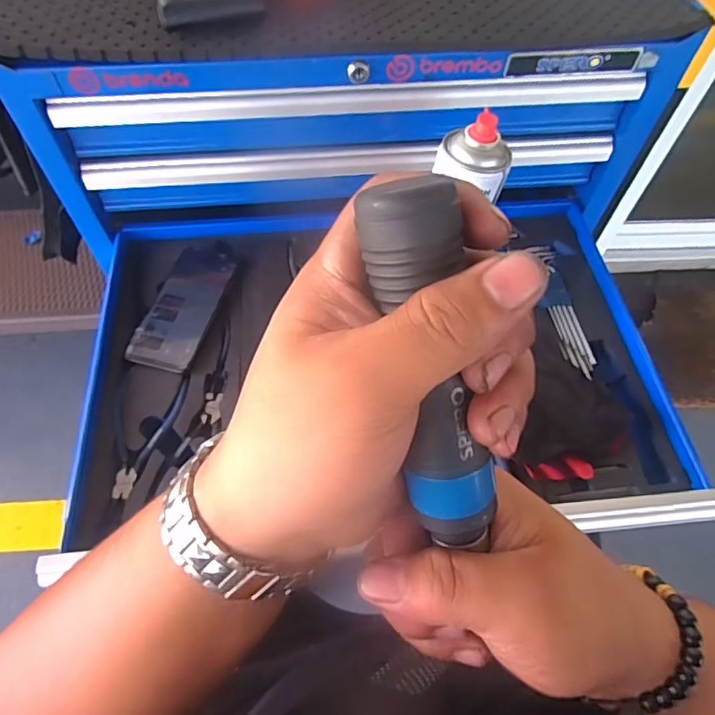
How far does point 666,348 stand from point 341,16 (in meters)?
1.341

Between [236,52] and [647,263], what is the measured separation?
1.410 metres

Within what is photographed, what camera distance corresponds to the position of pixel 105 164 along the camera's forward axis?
0.570 metres

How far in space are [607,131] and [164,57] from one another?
48.3 centimetres

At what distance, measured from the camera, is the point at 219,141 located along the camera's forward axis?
63.5 cm

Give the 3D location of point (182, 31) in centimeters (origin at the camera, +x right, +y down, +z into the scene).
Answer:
(-15.6, -29.1, 44.8)

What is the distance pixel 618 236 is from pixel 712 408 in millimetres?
511

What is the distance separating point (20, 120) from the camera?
1.571 feet

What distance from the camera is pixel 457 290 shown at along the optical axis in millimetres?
137

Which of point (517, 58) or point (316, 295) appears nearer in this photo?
point (316, 295)

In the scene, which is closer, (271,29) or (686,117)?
(271,29)

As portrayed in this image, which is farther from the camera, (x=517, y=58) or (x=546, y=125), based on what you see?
(x=546, y=125)

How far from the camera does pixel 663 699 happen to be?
20.5 cm

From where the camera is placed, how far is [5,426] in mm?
1281

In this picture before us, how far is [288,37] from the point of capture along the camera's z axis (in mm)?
456

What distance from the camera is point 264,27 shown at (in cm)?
46.1

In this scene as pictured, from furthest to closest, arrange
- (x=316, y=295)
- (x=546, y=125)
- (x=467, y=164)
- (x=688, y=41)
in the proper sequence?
(x=546, y=125) > (x=688, y=41) > (x=467, y=164) > (x=316, y=295)

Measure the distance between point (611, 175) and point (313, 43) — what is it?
402 mm

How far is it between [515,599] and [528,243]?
1.903 feet

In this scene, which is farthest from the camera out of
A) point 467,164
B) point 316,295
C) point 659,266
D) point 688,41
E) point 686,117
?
point 659,266

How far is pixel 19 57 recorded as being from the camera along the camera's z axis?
1.405 feet

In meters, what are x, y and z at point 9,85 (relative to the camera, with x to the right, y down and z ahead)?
(-0.314, -0.246, 0.452)

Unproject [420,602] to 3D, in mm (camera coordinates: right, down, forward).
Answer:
(22, 84, 182)
